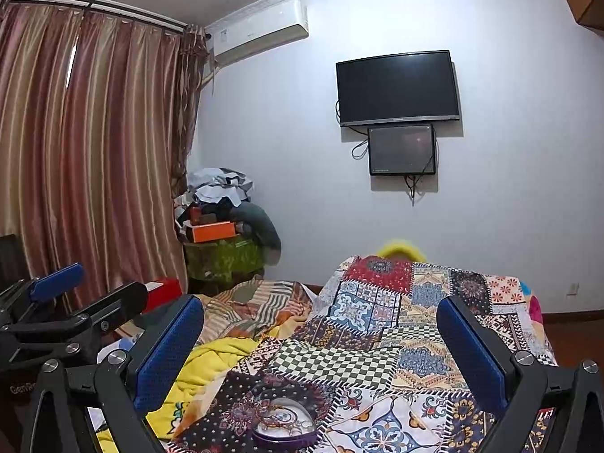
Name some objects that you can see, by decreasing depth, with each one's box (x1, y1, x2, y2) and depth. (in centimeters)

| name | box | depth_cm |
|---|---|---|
| striped curtain | [171, 25, 208, 198] | 195.3 |
| pile of clothes | [174, 168, 281, 264] | 177.6 |
| orange box | [185, 222, 237, 243] | 167.8 |
| black flat-screen television | [368, 123, 436, 176] | 151.2 |
| black flat-screen television | [336, 50, 459, 126] | 139.5 |

